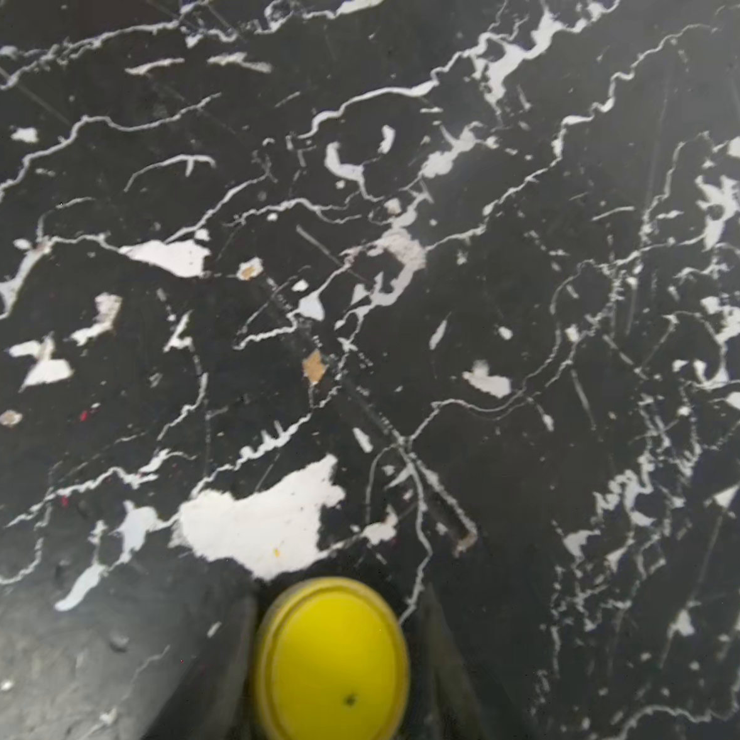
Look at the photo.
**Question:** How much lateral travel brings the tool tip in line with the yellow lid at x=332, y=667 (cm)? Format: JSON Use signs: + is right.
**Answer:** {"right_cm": -0.3}

